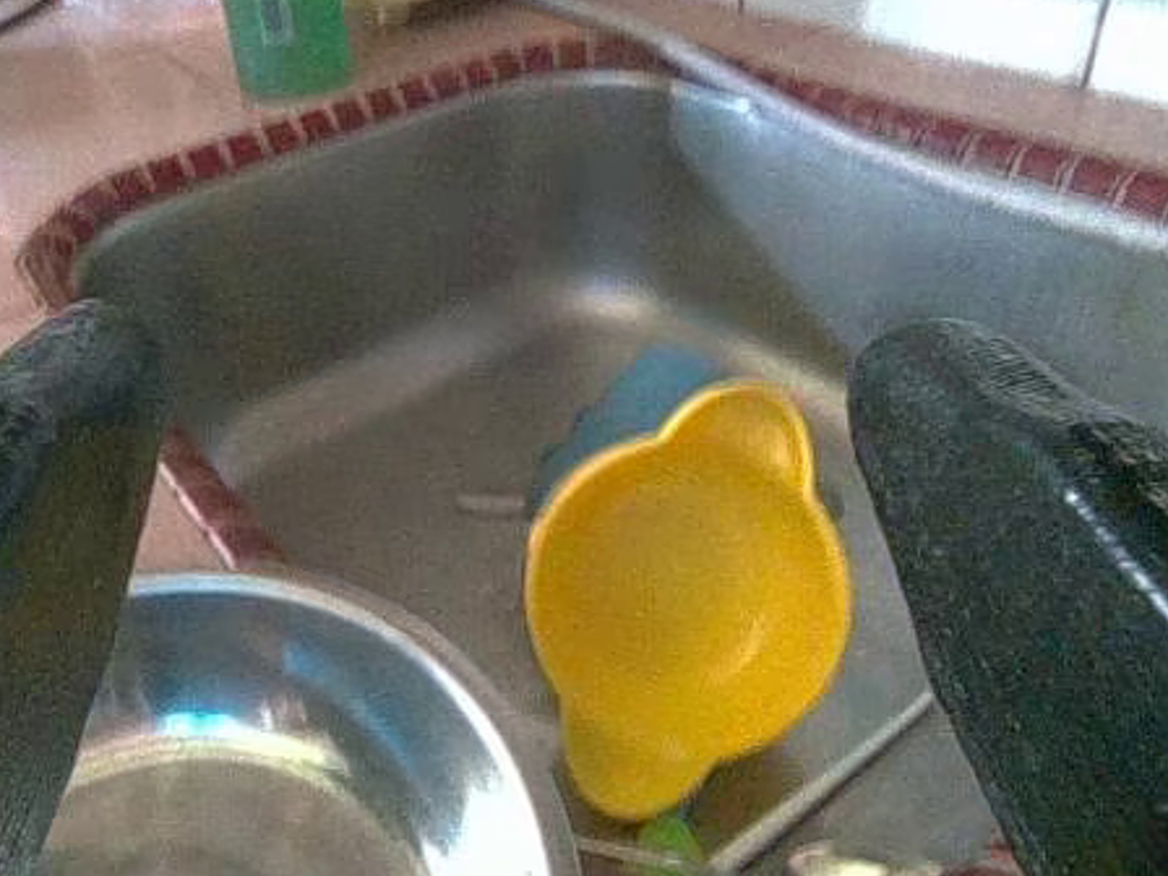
[request] Suppose you trimmed away the right half of the picture. Would most of the steel bowl at pixel <298, 773> remain? Return JSON.
[reply] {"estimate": "yes"}
[request] In a right-to-left scan of the image, is the steel bowl at pixel <298, 773> met before or after the midpoint? Return JSON.
[reply] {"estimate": "after"}
